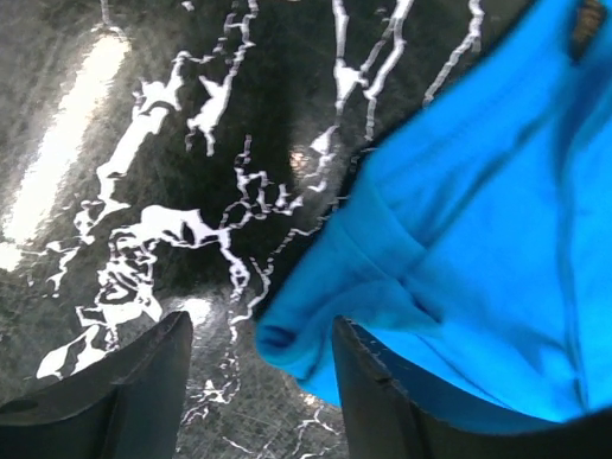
the blue cloth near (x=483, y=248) L/R of the jaws ... right
lateral move to align with the small dark tag (cm; use signs: + is right) ... +10.0
forward reach from fingertips to the blue cloth (cm) ... 3.1
